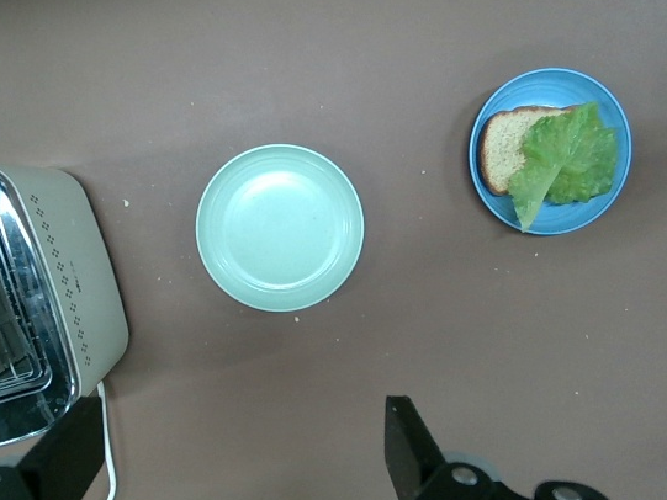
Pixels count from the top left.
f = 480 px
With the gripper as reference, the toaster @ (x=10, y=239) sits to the left.
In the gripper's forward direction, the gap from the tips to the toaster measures 9.5 inches.
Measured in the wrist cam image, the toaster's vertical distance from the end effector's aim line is 1.2 inches up.
